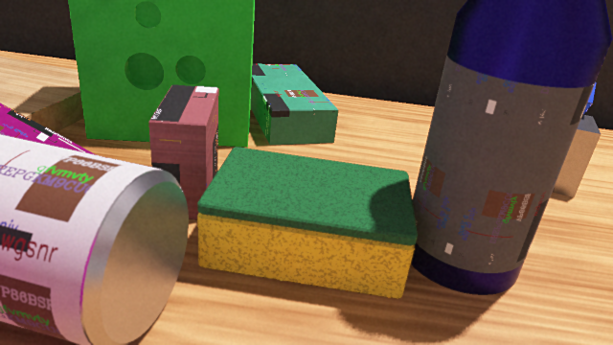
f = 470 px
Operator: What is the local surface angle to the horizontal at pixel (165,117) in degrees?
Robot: 2
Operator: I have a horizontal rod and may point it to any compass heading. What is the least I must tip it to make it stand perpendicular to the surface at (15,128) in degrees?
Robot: 58
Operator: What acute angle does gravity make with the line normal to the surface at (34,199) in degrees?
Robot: 32
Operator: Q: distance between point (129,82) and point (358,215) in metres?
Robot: 0.213
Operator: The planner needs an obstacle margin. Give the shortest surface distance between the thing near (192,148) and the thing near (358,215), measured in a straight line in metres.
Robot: 0.009
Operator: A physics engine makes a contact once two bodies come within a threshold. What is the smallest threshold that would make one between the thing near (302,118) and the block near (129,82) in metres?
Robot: 0.007
